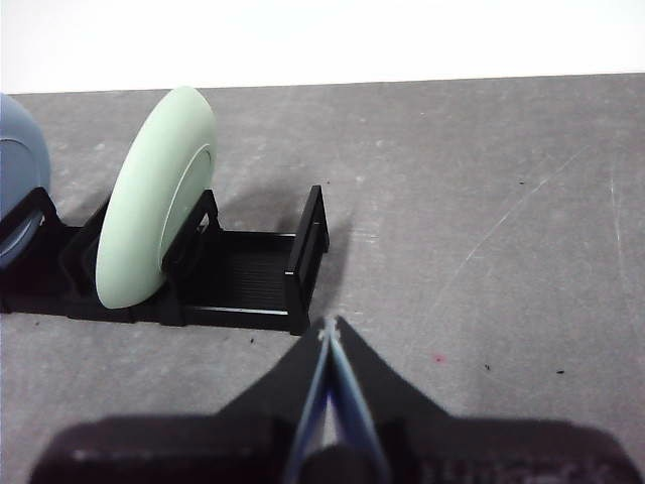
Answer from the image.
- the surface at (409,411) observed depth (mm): 80
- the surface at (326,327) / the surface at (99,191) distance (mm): 577
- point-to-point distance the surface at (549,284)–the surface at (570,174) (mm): 178
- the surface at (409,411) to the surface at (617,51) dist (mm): 794
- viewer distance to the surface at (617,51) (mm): 680
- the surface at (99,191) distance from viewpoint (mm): 602
